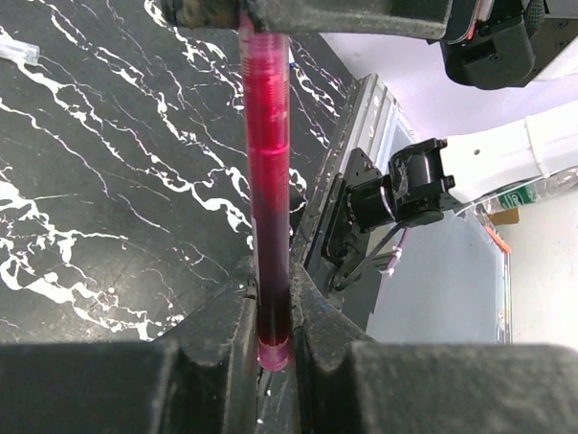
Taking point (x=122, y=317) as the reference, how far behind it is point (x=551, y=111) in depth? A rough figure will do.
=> around 0.10 m
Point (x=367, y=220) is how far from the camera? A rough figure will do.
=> around 0.54 m
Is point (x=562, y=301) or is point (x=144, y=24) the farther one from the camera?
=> point (x=562, y=301)
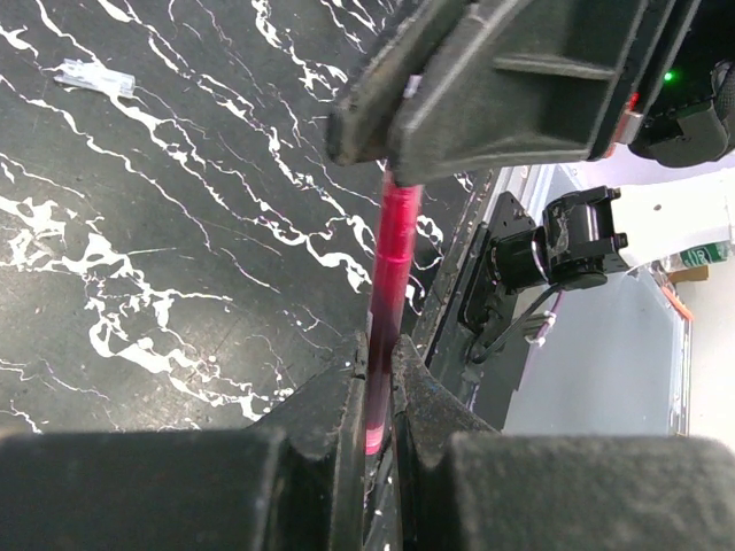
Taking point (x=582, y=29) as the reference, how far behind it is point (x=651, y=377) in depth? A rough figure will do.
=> around 0.65 m
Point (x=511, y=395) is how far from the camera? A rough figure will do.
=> around 0.53 m
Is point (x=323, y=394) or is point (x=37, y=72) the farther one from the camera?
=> point (x=37, y=72)
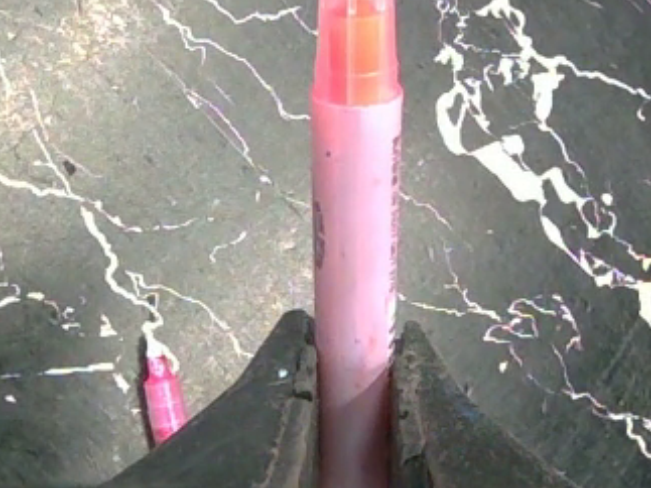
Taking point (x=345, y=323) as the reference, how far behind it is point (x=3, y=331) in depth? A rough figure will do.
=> around 0.12 m
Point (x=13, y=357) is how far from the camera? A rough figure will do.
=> around 0.23 m
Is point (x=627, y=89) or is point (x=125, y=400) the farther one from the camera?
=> point (x=627, y=89)
